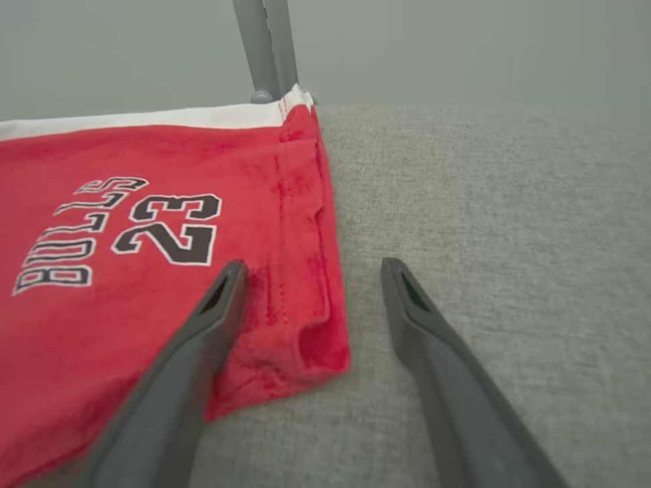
Prompt: Find the distance between point x=260, y=187 and point x=235, y=272. Measure in centimeters. Reply in plain English.
Response: Going straight from point x=260, y=187 to point x=235, y=272 covers 4.6 cm.

Prompt: How far back from the lens is point x=235, y=272? Measure in centimeters. Reply in plain English.
Response: The z-distance from the camera to point x=235, y=272 is 9.9 cm.

Prompt: How far is point x=629, y=55 from me, looking through this camera? Measure in centimeters. Reply in plain English.
Response: From the lens, point x=629, y=55 is about 38.2 cm away.

Prompt: Can you tell if point x=164, y=371 is closer to the camera than point x=481, y=24? Reply YES or NO.
Response: YES

Prompt: In this image, which is closer: point x=494, y=404 or point x=539, y=141? Reply in plain English.
Response: Of point x=494, y=404 and point x=539, y=141, the camera is closer to point x=494, y=404.

Prompt: How far back from the lens is point x=260, y=187? Measure in centimeters. Reply in plain English.
Response: Along the camera's viewing axis, point x=260, y=187 is 13.3 cm out.

